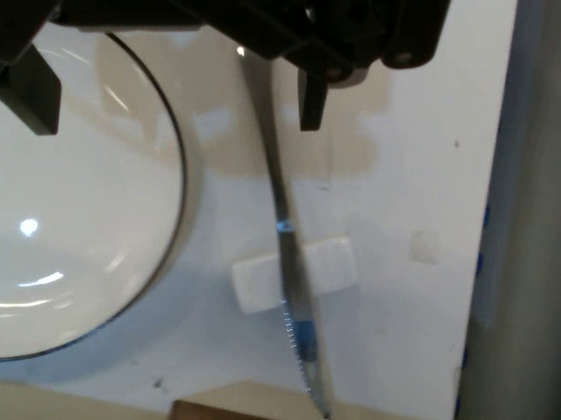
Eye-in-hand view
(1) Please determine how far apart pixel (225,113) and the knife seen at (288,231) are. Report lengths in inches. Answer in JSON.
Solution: {"value_in": 3.1}
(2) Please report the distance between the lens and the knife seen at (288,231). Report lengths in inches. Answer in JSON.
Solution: {"value_in": 12.8}
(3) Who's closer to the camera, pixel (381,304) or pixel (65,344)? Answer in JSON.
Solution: {"value": "pixel (65,344)"}
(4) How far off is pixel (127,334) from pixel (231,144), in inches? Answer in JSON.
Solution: {"value_in": 4.9}
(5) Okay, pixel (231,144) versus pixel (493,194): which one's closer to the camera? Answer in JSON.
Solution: {"value": "pixel (231,144)"}
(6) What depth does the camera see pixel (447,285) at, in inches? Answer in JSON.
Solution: {"value_in": 13.6}
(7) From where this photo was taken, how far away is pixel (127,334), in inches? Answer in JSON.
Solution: {"value_in": 12.2}
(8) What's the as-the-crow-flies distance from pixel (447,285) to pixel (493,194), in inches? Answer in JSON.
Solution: {"value_in": 15.5}
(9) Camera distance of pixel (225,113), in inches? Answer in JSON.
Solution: {"value_in": 12.5}
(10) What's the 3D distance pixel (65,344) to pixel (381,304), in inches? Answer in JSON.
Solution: {"value_in": 7.2}
